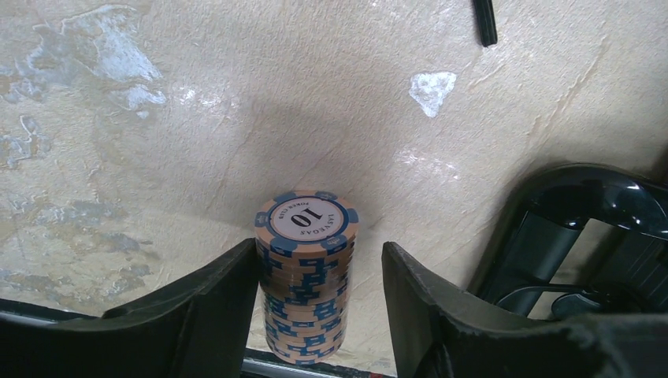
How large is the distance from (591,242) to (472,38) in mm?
125

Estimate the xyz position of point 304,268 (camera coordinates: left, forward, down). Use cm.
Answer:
(1.2, 12.0, 2.8)

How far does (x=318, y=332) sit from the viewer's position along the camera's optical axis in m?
0.14

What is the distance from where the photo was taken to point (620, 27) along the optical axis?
0.383 ft

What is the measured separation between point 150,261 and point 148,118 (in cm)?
7.7

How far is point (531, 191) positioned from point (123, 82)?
6.40 inches

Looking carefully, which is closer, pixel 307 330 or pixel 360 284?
pixel 307 330

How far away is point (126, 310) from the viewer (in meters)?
0.07

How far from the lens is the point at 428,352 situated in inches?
2.95

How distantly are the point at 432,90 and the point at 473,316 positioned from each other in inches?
3.36

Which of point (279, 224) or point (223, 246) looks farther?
point (223, 246)

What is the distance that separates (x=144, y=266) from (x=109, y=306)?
0.137 ft

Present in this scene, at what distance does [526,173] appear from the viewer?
147mm

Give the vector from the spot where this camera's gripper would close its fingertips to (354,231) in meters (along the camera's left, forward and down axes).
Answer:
(-0.013, -0.022, -0.009)

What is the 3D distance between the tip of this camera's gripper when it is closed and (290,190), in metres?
0.03

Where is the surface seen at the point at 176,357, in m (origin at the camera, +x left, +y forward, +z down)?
(0.034, 0.070, 0.035)

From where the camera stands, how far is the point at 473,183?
14.9 cm

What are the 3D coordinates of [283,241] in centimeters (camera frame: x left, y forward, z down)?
(1.9, 12.0, 1.8)

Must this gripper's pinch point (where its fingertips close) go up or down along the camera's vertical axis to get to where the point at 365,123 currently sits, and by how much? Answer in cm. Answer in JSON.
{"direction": "up", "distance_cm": 5.1}

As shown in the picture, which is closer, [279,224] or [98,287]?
[279,224]

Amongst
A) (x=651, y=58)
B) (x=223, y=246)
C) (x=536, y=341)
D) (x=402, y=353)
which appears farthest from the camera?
(x=223, y=246)

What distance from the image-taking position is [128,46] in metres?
0.12

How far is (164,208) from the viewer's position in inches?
5.94

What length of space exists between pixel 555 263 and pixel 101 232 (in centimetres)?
20.5

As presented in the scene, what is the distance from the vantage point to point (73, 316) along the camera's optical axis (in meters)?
0.19

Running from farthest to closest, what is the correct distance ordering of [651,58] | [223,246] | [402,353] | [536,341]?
1. [223,246]
2. [651,58]
3. [402,353]
4. [536,341]

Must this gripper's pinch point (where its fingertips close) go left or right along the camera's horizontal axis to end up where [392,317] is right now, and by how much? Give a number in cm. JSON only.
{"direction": "right", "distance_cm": 2.7}
